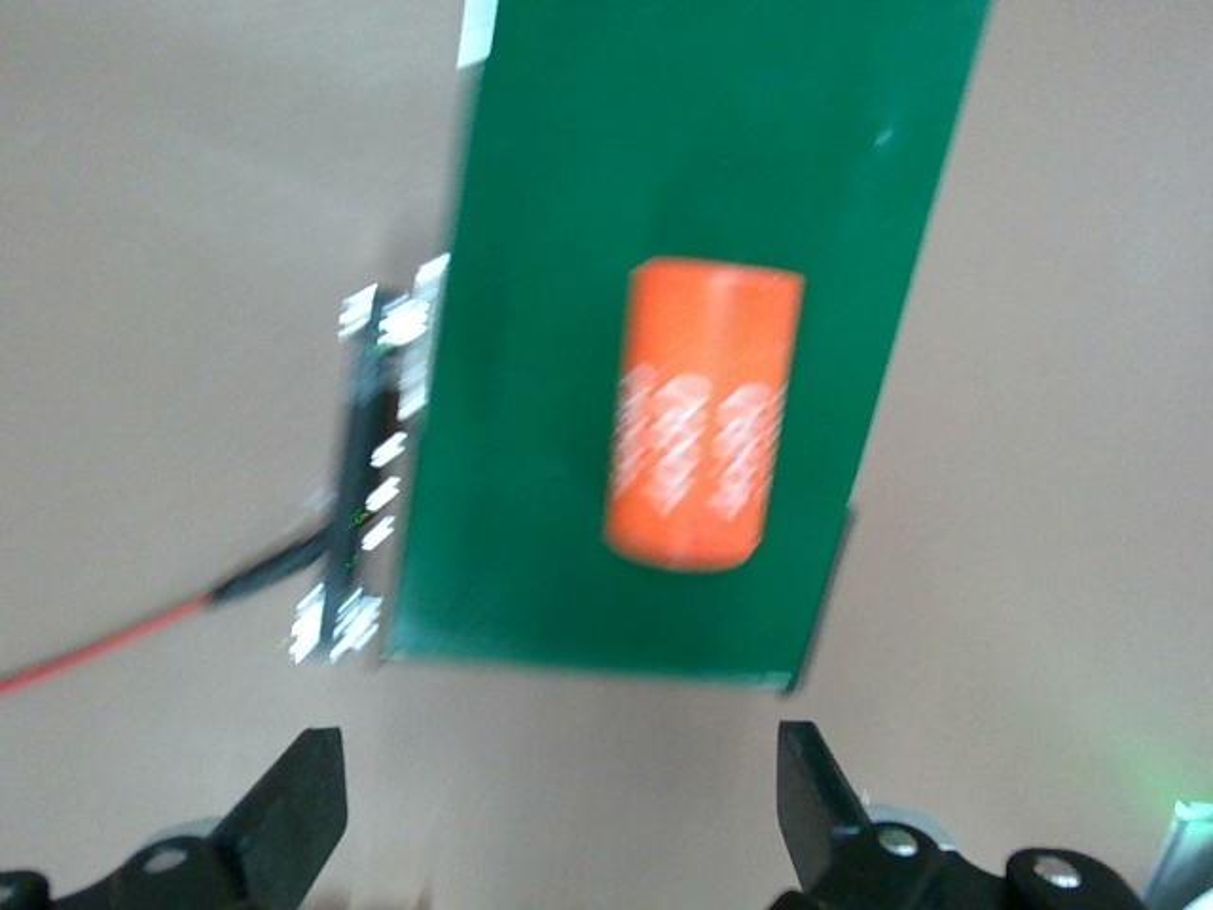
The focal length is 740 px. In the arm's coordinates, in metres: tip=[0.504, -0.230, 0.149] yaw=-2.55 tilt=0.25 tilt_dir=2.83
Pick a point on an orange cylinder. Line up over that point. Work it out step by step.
Orange cylinder: pixel (698, 440)
Spot straight below the gripper: (540, 576)
Gap right in the image ≈ 0.045 m
Gap up in the image ≈ 0.053 m
Image right, in the arm's axes = (cos(yaw), sin(yaw)) = (cos(-2.55), sin(-2.55)) = (-0.830, -0.558)
Image up, in the arm's axes = (-sin(yaw), cos(yaw)) = (0.558, -0.830)
Move = gap right × image right + gap up × image up = 0.045 × (-0.830, -0.558) + 0.053 × (0.558, -0.830) = (-0.008, -0.069) m
New position = tip + move = (0.504, -0.230) + (-0.008, -0.069) = (0.496, -0.299) m
Length of the move = √((-0.008)² + (-0.069)²) = 0.069 m
Lined up before moving (within 0.02 m)? 0.069 ≥ 0.02, so no
